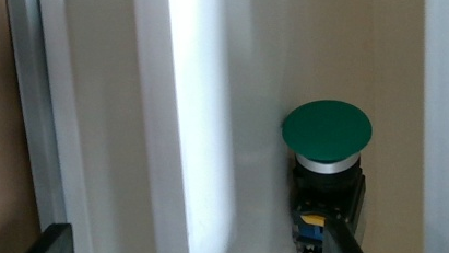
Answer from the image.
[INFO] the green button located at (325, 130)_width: 4 centimetres.
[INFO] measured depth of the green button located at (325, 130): 19 centimetres.
